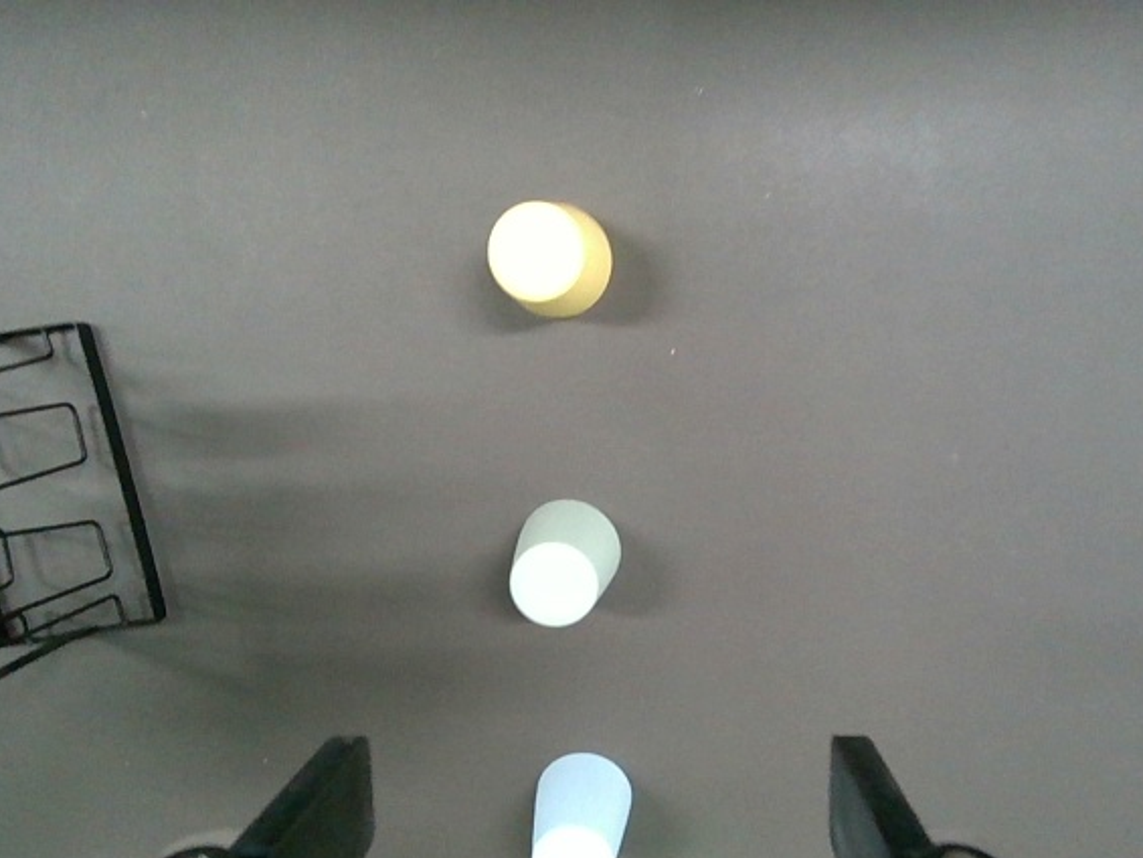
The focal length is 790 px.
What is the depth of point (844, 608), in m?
0.588
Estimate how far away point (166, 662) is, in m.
0.609
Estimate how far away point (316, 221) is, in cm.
53.7
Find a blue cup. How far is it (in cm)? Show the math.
Position in the image: (581, 824)
Opposite edges: (535, 817), (624, 835)
Apparent span = sqrt((624 - 535)^2 + (835 - 817)^2) = 91 px
Real span ≈ 6.6 cm
Depth = focal length * real span / apparent span = 790 * 6.6 / 91 = 57.3 cm
